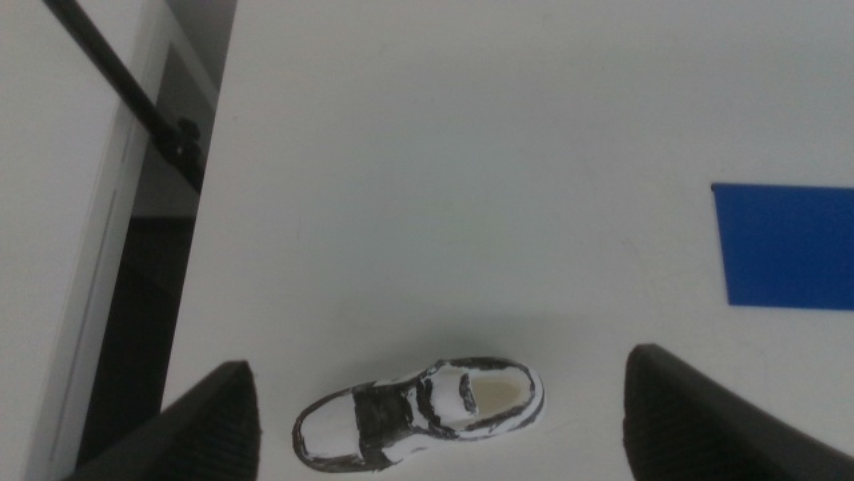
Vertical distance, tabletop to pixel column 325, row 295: 0.0 centimetres.
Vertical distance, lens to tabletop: 43.0 centimetres.
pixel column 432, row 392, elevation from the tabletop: 6.2 centimetres.
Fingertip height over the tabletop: 30.9 centimetres.
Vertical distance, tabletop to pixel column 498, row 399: 5.1 centimetres.
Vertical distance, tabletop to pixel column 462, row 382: 7.1 centimetres.
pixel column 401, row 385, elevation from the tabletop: 5.4 centimetres.
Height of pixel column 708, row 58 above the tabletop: 0.0 centimetres.
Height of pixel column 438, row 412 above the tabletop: 6.2 centimetres.
